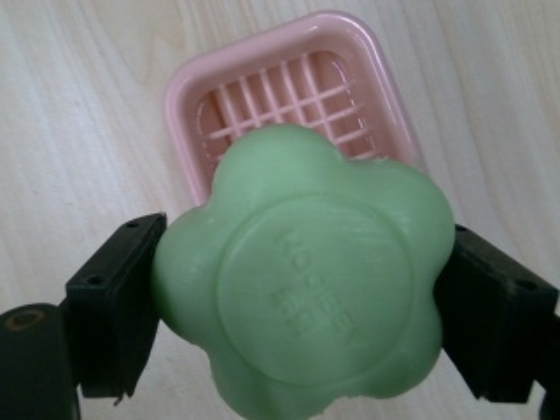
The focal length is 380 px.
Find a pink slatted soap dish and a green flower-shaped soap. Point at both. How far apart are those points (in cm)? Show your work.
Pink slatted soap dish: at (293, 97), depth ≈ 16.1 cm
Green flower-shaped soap: at (307, 277), depth ≈ 7.0 cm
Offset across the image ≈ 6.1 cm
Depth offset = 16.1 - 7.0 = 9.1 cm
Total distance = √(offset across the image² + depth offset²) = √(6.1² + 9.1²) = 11.0 cm
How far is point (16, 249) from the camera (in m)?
0.179
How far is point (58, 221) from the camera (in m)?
0.179
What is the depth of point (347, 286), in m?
0.070
